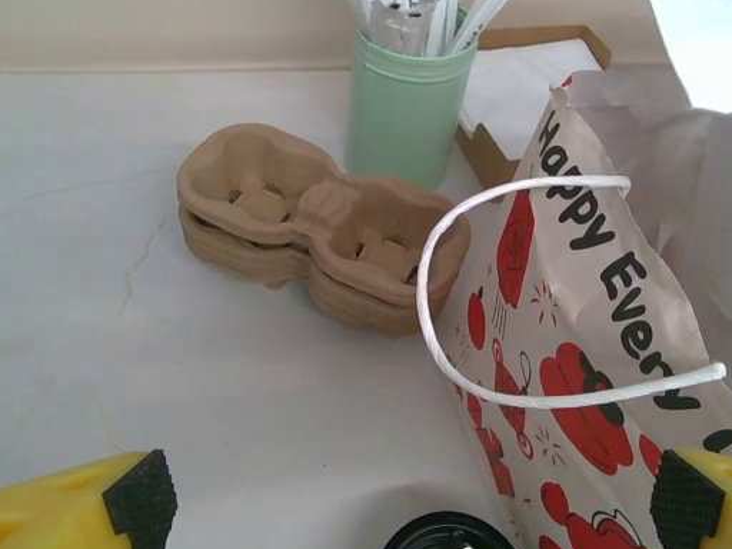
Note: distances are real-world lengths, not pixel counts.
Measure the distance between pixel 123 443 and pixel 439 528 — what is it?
0.729 ft

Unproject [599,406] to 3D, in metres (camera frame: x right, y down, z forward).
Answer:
(0.094, 0.053, 0.220)

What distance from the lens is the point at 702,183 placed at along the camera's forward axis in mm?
295

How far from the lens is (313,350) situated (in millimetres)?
444

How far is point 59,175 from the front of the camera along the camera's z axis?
0.54 meters

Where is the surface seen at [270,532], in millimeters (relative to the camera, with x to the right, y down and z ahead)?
(-61, 166, 365)

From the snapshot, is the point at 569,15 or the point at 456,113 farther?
the point at 569,15

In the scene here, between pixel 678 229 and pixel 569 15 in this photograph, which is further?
pixel 569 15

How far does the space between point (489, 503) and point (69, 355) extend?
325 mm

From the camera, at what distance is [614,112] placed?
25.5 centimetres

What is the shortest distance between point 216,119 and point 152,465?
55.8cm

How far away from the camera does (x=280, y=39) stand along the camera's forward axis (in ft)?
2.15

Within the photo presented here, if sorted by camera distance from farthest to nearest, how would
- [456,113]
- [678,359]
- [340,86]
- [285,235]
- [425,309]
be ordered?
[340,86] → [456,113] → [285,235] → [425,309] → [678,359]

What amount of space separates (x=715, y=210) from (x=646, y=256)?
14.0 cm

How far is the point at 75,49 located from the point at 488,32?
1.554 feet

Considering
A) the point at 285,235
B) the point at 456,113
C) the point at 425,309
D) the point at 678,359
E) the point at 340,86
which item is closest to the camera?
the point at 678,359

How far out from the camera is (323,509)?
1.232 ft

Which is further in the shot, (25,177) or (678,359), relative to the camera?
(25,177)

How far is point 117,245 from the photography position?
1.616 feet

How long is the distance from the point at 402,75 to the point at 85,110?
35.2cm

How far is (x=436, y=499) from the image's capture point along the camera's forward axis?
1.258 ft

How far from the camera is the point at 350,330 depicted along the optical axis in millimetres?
456

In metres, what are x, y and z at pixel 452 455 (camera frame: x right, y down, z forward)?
(0.063, 0.130, 0.402)
